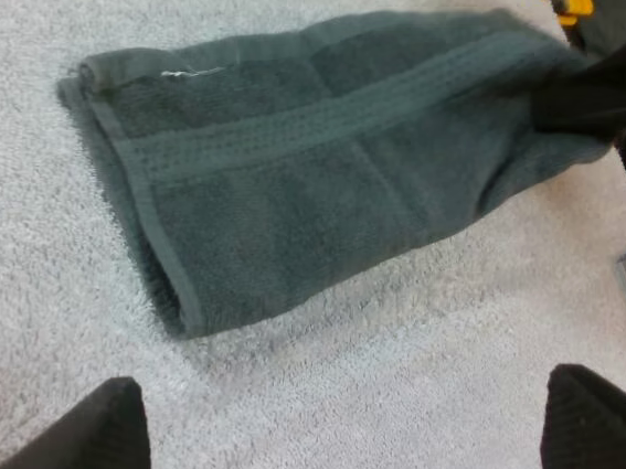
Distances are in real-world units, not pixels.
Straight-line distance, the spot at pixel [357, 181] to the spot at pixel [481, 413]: 0.150 metres.
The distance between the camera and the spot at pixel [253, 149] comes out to 0.335 metres.
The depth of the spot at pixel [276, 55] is 0.363 metres.
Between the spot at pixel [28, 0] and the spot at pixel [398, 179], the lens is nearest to the spot at pixel [28, 0].
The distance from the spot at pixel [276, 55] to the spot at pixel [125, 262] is 0.147 metres.
